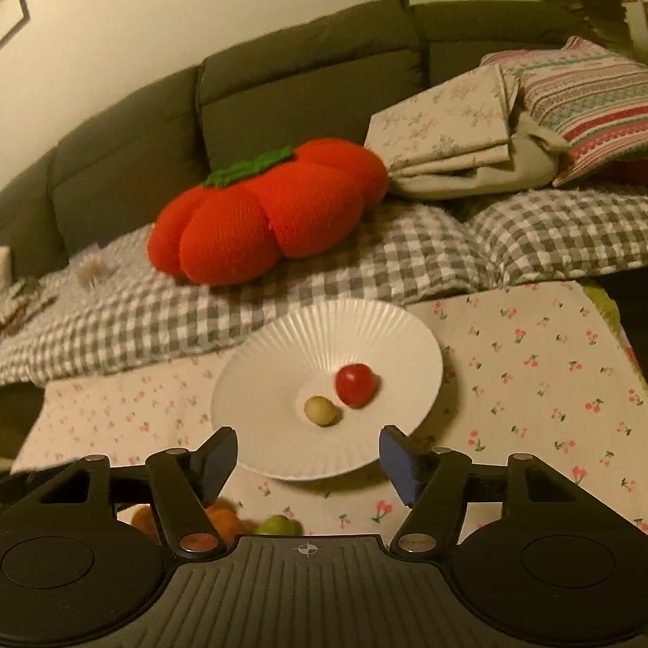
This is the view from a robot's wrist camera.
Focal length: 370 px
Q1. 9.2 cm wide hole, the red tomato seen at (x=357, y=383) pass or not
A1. yes

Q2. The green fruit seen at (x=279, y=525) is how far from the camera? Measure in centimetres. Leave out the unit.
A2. 25

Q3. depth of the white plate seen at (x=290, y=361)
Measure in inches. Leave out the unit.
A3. 15

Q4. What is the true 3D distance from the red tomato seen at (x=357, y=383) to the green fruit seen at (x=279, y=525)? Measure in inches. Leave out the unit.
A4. 5

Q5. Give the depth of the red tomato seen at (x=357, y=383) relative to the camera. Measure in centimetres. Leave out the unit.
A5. 32

